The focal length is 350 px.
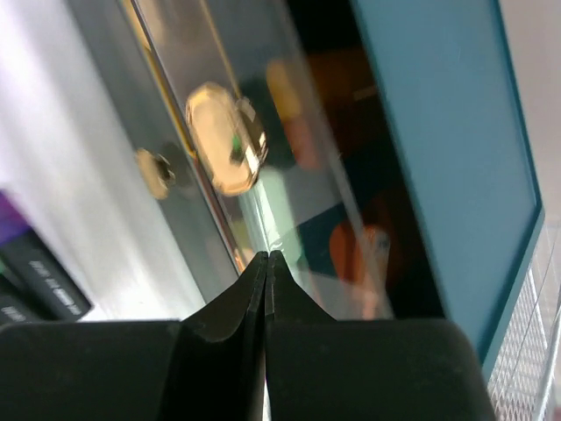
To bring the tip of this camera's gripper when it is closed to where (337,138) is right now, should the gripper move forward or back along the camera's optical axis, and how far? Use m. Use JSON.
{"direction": "forward", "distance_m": 0.083}

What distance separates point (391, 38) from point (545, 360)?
46.4 centimetres

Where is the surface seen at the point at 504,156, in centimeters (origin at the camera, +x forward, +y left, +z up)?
(25.3, -16.4, 4.2)

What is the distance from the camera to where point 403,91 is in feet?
0.488

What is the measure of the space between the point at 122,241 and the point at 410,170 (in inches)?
9.26

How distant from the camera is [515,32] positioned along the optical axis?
1.137 ft

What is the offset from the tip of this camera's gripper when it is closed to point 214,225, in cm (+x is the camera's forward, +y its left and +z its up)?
(10.8, 4.5, 1.0)

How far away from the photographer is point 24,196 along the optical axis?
241mm

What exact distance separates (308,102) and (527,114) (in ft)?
0.957

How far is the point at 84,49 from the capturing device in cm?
27.6

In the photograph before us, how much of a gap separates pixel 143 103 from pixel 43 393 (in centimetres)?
25.5

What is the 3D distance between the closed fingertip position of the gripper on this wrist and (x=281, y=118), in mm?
92

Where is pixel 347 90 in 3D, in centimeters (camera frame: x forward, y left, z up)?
(24.6, -4.7, 8.7)

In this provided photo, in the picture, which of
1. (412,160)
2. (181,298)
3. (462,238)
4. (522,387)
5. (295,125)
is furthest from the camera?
(522,387)

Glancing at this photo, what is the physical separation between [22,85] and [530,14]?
1.474 feet

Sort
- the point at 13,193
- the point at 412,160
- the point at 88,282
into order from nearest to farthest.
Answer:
the point at 412,160 < the point at 13,193 < the point at 88,282

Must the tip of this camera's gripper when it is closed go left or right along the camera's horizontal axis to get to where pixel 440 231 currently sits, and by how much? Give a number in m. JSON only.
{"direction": "right", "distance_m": 0.079}

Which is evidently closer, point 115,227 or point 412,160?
point 412,160

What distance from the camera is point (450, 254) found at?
16.7 centimetres

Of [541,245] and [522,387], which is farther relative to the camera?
[522,387]

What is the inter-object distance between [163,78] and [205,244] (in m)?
0.126

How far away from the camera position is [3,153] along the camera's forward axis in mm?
235

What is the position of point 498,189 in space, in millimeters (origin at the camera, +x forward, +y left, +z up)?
(235, -148, 16)

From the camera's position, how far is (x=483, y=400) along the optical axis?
0.029m

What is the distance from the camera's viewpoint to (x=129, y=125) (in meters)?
0.279

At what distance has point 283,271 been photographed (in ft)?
0.377
